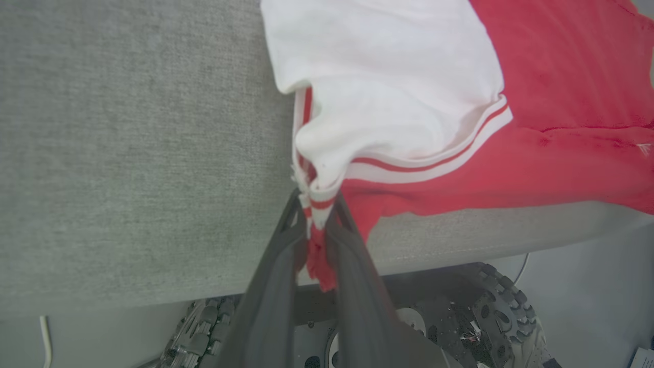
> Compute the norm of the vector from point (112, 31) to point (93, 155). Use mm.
50 mm
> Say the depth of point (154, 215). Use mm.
113 mm
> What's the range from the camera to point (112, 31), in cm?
10 cm
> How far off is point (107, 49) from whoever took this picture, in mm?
97 mm
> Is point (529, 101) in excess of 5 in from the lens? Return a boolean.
True
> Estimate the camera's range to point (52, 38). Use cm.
9 cm
